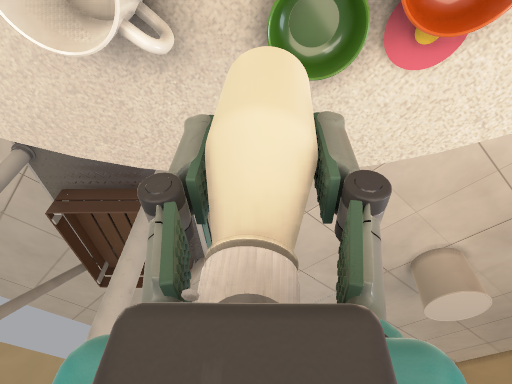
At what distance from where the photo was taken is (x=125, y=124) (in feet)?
1.18

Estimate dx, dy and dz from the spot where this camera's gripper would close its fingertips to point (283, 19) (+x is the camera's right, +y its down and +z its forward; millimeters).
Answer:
(20, -132, 134)

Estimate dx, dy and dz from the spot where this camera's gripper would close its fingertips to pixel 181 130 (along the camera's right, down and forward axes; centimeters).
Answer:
(-9.0, -5.5, 22.7)

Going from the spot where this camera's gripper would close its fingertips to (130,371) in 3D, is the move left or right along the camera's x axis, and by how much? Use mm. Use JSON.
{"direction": "left", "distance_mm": 16}

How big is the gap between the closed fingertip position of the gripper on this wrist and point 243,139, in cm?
3.7

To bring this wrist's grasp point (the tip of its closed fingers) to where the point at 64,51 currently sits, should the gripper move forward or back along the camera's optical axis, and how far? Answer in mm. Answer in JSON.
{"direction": "forward", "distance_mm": 95}

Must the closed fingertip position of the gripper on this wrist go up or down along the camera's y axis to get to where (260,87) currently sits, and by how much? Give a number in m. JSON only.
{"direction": "up", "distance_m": 0.023}

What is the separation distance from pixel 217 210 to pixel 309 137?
43 mm

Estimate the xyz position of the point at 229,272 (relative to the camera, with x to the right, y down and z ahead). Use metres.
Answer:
(-0.006, 0.018, 0.071)

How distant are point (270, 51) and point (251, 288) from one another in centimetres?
11.6

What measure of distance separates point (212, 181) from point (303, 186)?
0.03 meters

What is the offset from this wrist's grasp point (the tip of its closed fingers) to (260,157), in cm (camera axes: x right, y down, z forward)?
(-0.2, 0.6, -4.1)

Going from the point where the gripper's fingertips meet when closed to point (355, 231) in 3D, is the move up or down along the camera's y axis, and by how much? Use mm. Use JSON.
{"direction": "down", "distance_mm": 27}

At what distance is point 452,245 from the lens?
1.73 meters

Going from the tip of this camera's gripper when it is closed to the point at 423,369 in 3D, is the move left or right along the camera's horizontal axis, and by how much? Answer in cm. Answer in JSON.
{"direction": "right", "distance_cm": 2.3}

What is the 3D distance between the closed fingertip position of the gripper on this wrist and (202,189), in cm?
3.5

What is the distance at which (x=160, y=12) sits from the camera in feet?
0.91

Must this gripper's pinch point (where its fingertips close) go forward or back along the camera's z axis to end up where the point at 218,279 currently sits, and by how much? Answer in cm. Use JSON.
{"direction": "back", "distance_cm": 6.5}

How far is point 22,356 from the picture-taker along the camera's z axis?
302.1 centimetres

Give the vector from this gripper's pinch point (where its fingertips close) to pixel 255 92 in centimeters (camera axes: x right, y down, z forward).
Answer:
(-0.4, -2.0, -2.0)
